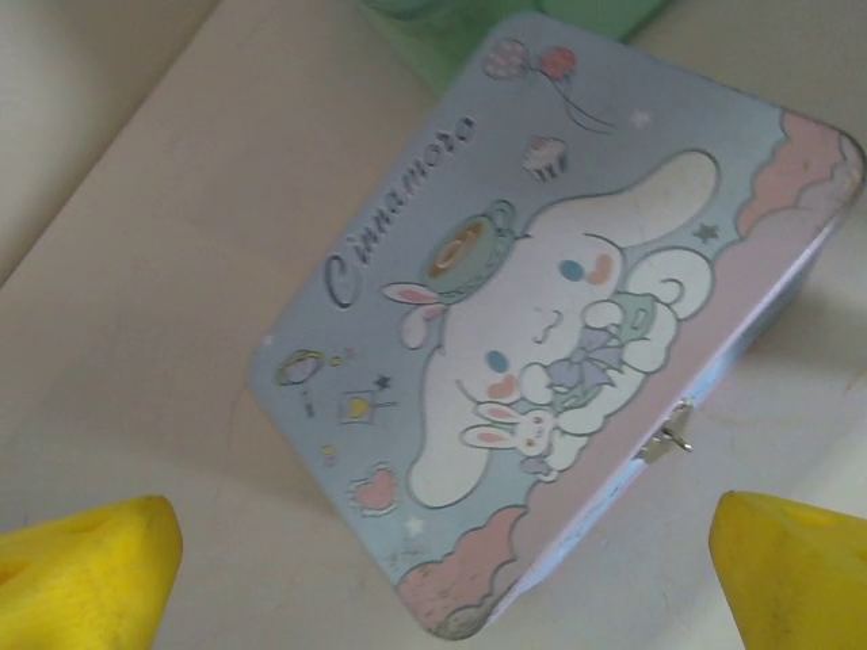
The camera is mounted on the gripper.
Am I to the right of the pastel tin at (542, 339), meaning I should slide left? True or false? false
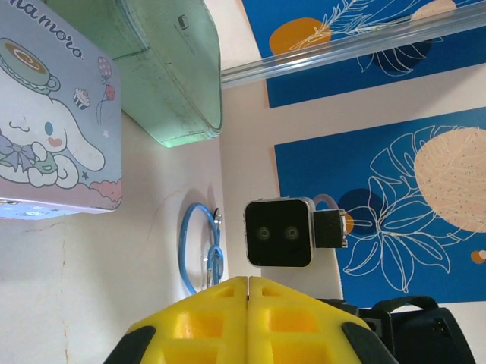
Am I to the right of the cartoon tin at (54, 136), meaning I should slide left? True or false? true
